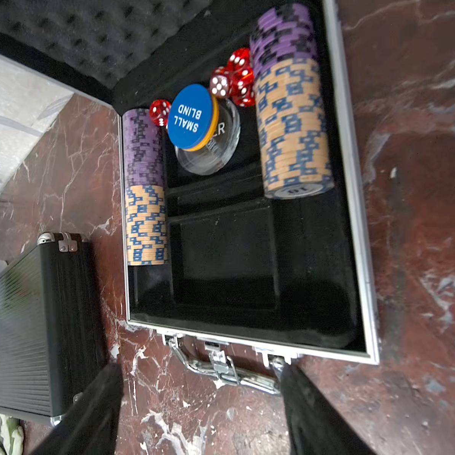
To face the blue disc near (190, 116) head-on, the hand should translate 9 millimeters left and 71 millimeters up.
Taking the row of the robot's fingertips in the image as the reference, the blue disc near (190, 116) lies above it.
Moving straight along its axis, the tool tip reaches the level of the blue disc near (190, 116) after 165 millimeters.
